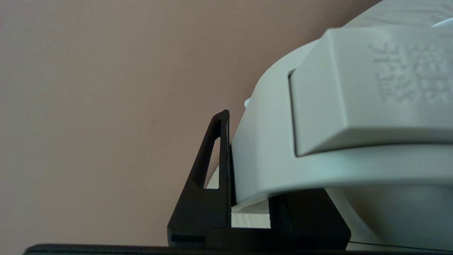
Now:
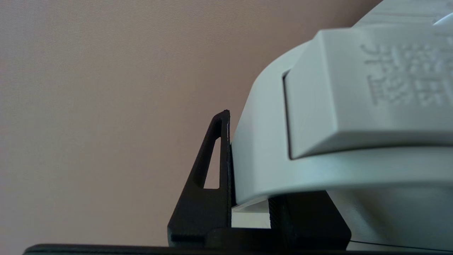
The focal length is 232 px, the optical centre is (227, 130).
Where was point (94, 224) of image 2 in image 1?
[50, 204]
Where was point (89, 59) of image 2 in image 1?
[63, 16]
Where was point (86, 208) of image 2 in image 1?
[42, 186]
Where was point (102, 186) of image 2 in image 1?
[63, 163]
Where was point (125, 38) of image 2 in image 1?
out of view
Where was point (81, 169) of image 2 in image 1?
[41, 142]
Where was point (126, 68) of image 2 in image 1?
[107, 34]
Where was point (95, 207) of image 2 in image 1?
[53, 185]
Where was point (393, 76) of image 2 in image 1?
moved
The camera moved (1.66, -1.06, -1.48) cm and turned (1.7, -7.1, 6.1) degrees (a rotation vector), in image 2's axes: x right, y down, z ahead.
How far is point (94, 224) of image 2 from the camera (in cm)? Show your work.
In image 1: (50, 204)
Lens distortion: small
With the camera's turn undone = (50, 204) rotated by (-1.7, 7.1, -6.1) degrees = (98, 221)
Parallax in x = 98 − 94 = 4 px, too small to triangulate
Estimated depth ≈ 49.9 cm
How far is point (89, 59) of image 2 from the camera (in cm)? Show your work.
In image 1: (63, 16)
Lens distortion: small
With the camera's turn undone = (63, 16) rotated by (-1.7, 7.1, -6.1) degrees = (95, 48)
Parallax in y = 48 − 59 = -11 px
Pixels from centre = 48 − 130 = -82 px
Depth = (focal length × move down − pixels from centre × move ahead) ÷ parallax = (232 × (-1.06) − (-82) × (-1.48)) ÷ (-11) = (-245.92 − 121.36) ÷ (-11) = -367.28 ÷ (-11) = 33.4 cm
